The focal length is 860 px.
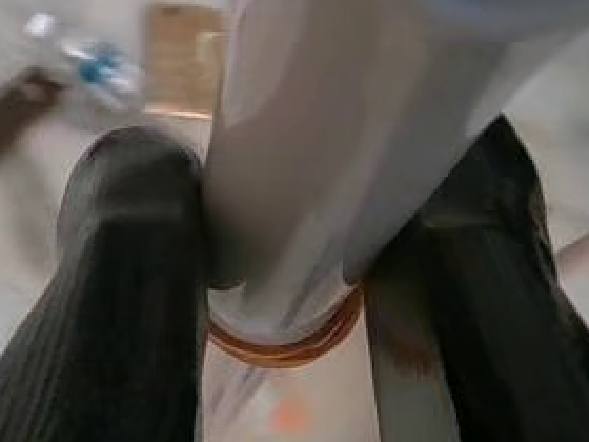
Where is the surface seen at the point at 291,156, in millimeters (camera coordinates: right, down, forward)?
(0, -5, 69)

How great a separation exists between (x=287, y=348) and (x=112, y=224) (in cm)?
4.0

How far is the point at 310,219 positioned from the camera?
7.5 cm

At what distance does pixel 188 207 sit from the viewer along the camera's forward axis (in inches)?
3.09

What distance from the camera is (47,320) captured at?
0.219 ft

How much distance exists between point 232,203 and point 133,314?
0.064ft

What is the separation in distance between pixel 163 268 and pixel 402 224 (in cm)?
2.2

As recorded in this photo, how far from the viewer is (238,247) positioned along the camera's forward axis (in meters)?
0.086

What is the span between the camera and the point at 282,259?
8.4 cm

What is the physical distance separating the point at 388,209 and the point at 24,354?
32mm

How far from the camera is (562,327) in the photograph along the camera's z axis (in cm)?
6.7

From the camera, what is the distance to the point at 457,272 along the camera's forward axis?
2.74 inches

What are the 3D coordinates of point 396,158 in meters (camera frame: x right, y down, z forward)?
(0.008, -0.005, 0.067)

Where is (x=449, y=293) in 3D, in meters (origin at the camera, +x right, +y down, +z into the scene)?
(0.012, 0.005, 0.068)

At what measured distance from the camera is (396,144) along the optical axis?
0.066 meters

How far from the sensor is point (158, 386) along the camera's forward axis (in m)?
0.061
